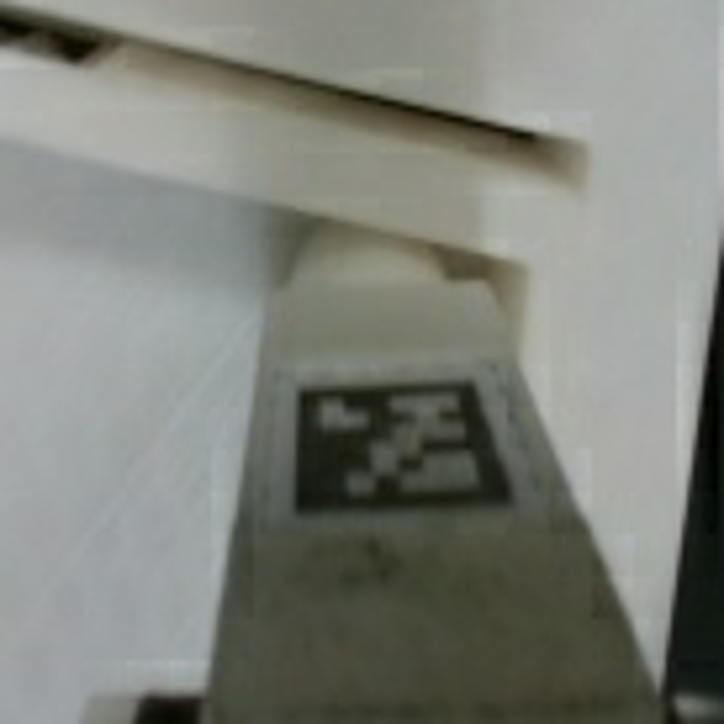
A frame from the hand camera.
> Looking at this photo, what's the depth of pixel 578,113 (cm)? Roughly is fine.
11 cm.
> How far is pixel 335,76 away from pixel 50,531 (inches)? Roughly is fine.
3 in.
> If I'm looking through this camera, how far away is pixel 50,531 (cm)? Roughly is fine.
15 cm.
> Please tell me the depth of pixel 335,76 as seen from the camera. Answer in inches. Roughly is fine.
4 in.
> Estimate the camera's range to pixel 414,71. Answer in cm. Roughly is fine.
11 cm.
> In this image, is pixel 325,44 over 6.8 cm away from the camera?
Yes.
